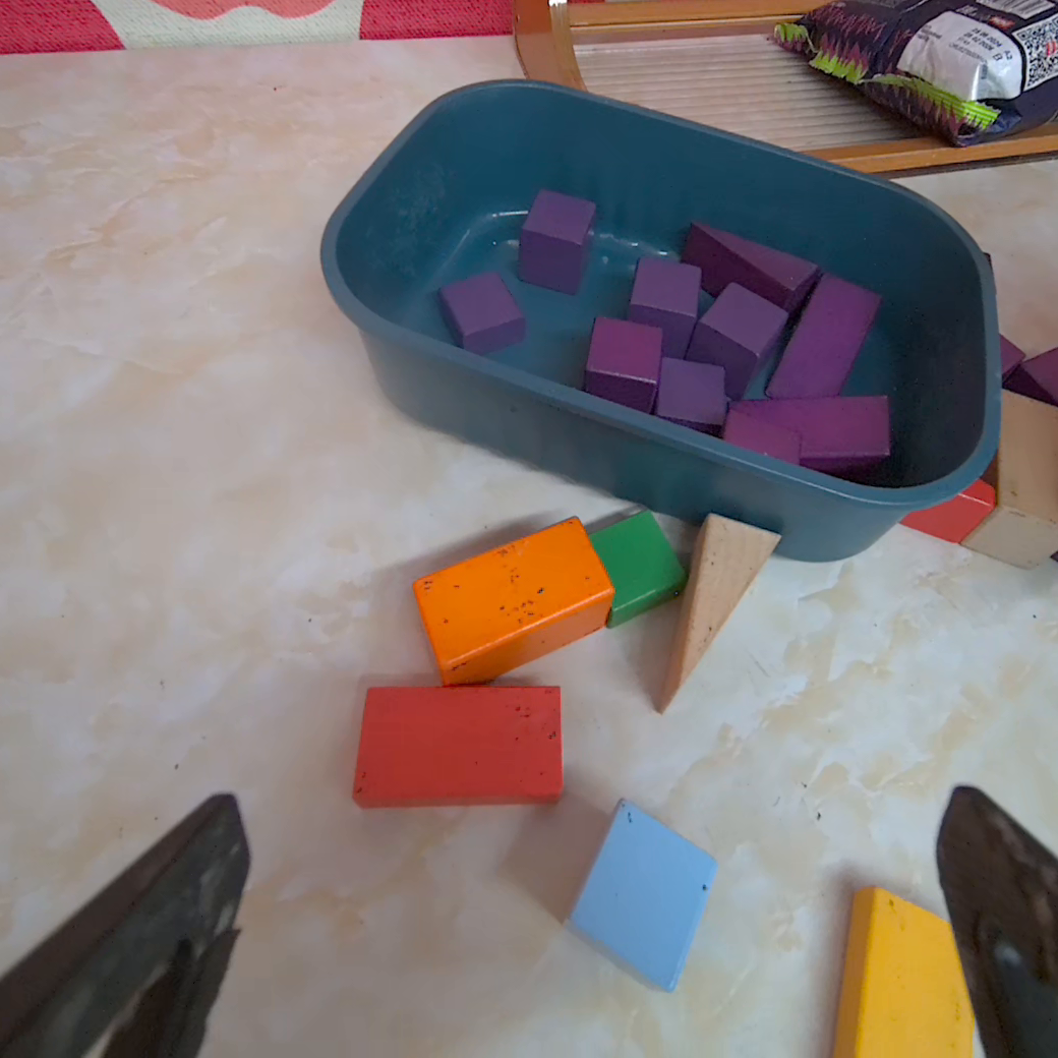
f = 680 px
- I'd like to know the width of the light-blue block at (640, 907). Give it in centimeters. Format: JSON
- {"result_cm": 2.9}
